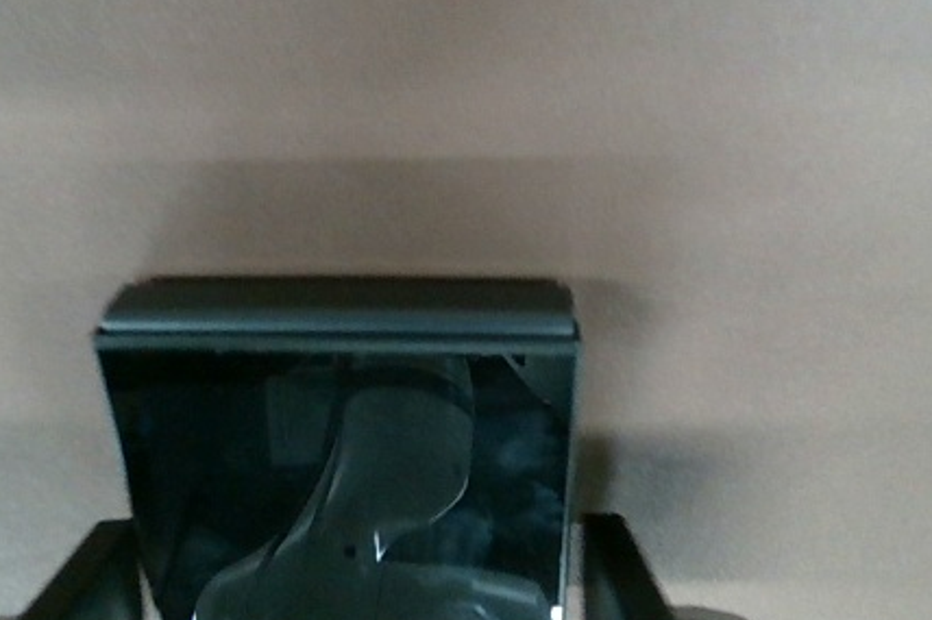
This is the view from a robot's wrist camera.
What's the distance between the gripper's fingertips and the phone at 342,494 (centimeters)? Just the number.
3.5
